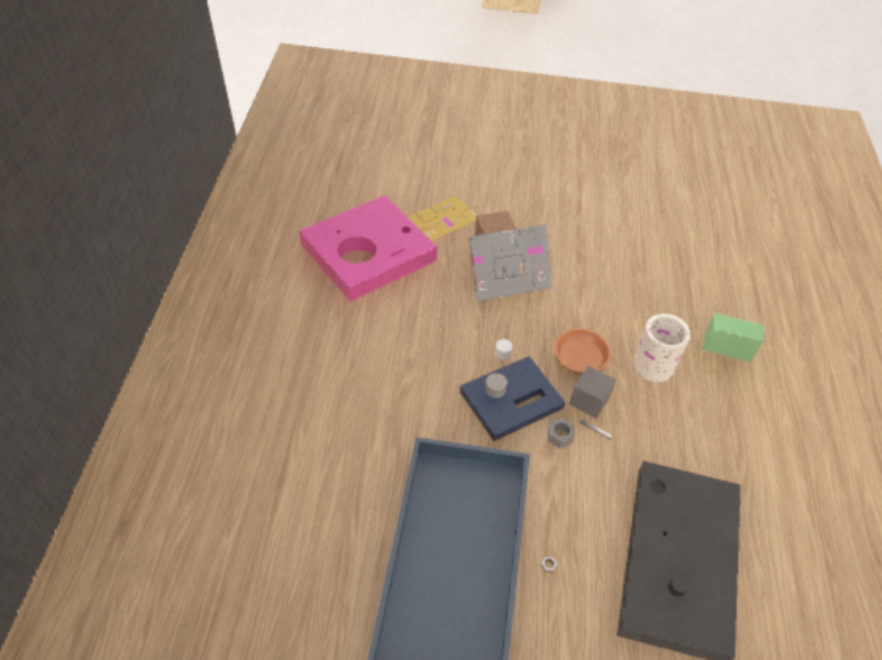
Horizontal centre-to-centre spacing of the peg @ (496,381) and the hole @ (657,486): 19 centimetres
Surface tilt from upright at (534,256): 37 deg
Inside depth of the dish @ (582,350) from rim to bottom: 1 centimetre
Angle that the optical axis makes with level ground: 50 deg
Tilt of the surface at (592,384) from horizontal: 1 deg
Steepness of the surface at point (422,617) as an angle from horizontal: 0 deg
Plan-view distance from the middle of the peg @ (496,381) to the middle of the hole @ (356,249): 25 centimetres
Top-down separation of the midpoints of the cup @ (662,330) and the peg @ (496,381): 19 centimetres
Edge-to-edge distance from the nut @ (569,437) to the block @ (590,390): 3 centimetres
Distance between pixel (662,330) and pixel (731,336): 8 centimetres
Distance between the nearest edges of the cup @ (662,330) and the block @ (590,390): 5 centimetres
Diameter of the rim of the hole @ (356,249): 5 centimetres
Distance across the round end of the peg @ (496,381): 2 centimetres
